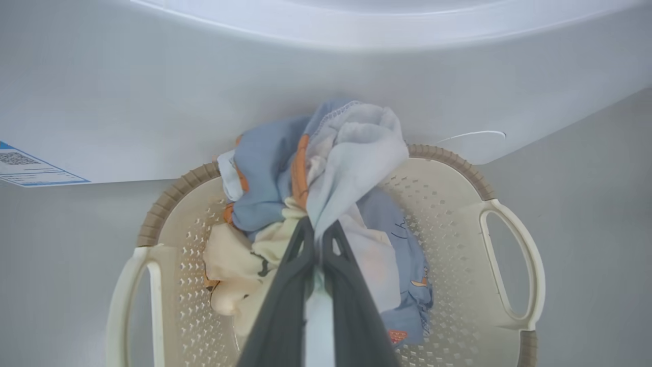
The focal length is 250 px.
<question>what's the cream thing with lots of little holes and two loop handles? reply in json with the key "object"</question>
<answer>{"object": "laundry basket"}</answer>
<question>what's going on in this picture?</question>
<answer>a dark two-fingered gripper is over a cream basket of blue, white and yellowish clothes, next to a big white object that looks like an appliance.</answer>
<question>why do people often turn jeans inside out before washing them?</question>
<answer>it helps keep the colour on the outside from fading.</answer>
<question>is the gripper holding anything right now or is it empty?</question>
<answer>it's holding a piece of pale fabric.</answer>
<question>Could you tell me how far apart the spot at pixel column 269, row 80 and the cream perforated basket at column 459, row 239 really are?</question>
<answer>about 230 mm</answer>
